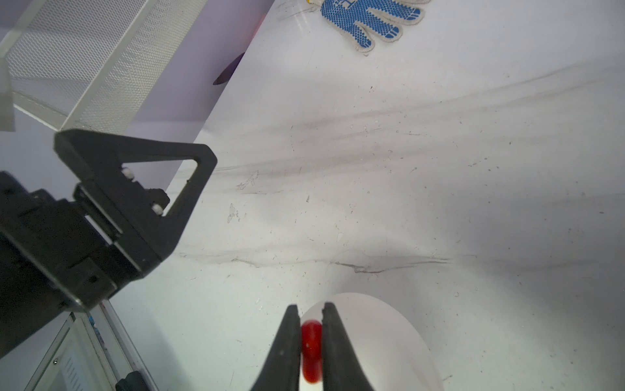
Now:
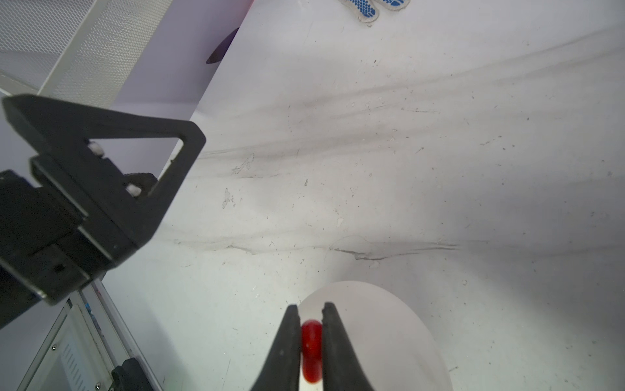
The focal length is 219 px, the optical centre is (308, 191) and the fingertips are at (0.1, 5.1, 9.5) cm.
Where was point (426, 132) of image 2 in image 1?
[419, 154]
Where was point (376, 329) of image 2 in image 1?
[374, 337]
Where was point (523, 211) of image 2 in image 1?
[508, 228]
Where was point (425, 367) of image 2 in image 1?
[418, 372]
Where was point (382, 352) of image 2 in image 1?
[380, 358]
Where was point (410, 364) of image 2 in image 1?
[405, 369]
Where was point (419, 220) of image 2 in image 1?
[414, 235]
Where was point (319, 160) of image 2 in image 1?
[320, 178]
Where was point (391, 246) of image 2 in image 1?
[388, 260]
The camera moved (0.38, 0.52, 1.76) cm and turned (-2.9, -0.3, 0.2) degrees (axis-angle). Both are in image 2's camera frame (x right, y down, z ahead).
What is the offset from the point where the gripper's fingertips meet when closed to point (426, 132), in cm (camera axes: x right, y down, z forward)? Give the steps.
In image 1: (419, 154)
Lens distortion: small, but non-square pixels can throw off triangulation
Estimated depth: about 24.1 cm
Right of the camera: about 13.0 cm
Down from the camera: about -6.0 cm
Offset = (right, down, depth) - fingertips = (13.0, -6.0, 24.1) - (0.1, 5.1, 9.5) = (12.9, -11.1, 14.6) cm
Between the fingers? no
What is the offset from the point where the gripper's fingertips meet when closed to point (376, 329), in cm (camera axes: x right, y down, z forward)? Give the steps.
In image 1: (374, 337)
Lens distortion: small
Without the rotation = (374, 337) rotated by (2.9, 0.3, -0.2) degrees = (374, 321)
Shift in y = 321 - 329 = -8 px, too small to triangulate
Estimated depth: about 12.5 cm
Right of the camera: about 3.9 cm
Down from the camera: about 7.4 cm
Offset = (right, down, depth) - fingertips = (3.9, 7.4, 12.5) - (0.1, 5.1, 9.5) = (3.8, 2.3, 3.0) cm
Between the fingers? no
